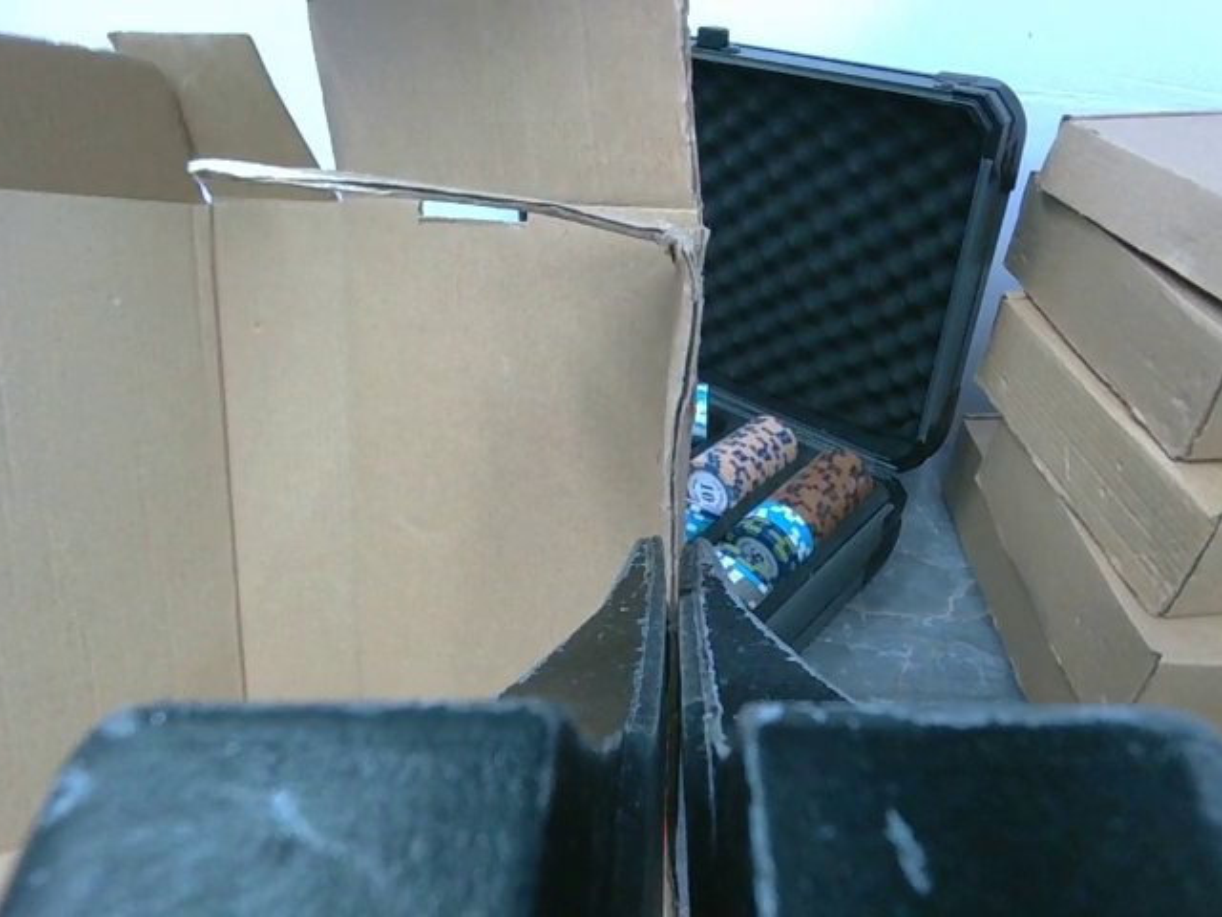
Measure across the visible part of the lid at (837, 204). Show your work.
Real size ≈ 20.9 cm
Opposite edges: (796, 423), (864, 66)
Size in the image = √((864 − 796)² + (423 − 66)²) = 363 px
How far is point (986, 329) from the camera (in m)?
0.470
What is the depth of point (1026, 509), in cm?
40.6
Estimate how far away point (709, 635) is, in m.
0.097
